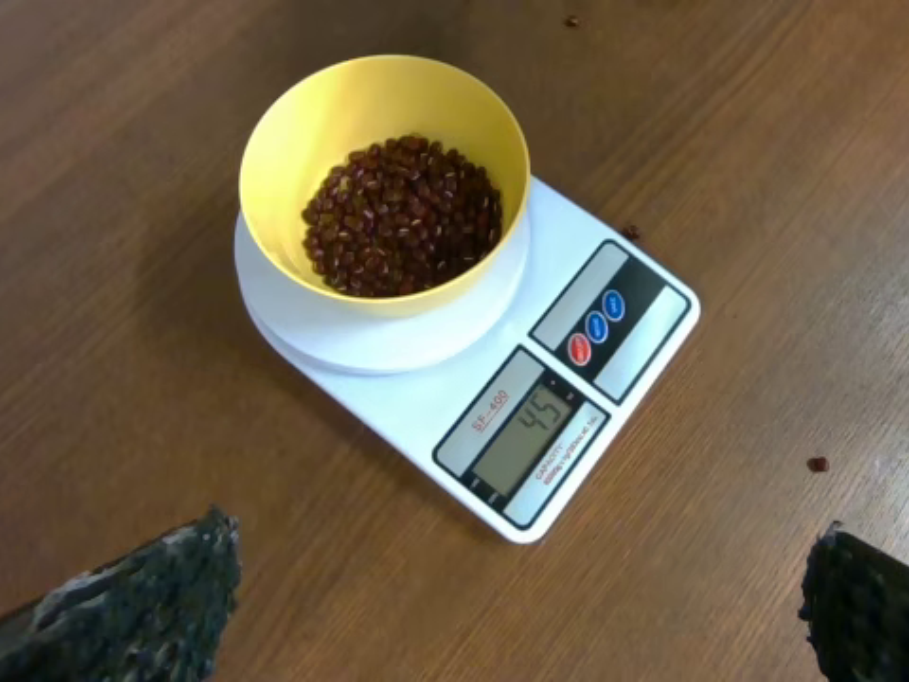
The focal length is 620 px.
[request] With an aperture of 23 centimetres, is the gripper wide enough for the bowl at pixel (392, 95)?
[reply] Yep
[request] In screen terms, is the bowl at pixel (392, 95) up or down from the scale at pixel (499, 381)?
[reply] Up
